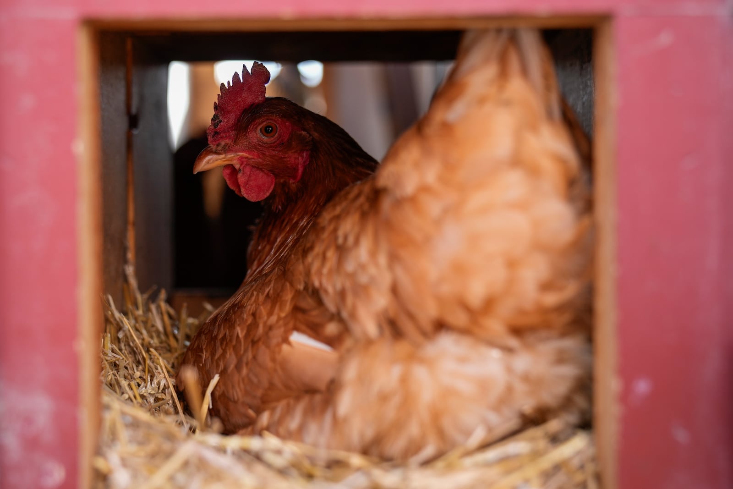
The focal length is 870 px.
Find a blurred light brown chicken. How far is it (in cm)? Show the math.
Position in the image: (427, 278)
Opposite edges: (283, 434), (570, 114)
Apparent span = √((570 − 283)² + (434 − 114)²) = 430 px
Actual span ≈ 22.0 cm
Depth = focal length × actual span ÷ apparent span = 870 × 22.0 ÷ 430 = 44.5 cm
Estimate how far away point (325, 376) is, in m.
0.47
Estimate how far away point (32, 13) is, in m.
0.42
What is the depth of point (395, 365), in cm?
45.2
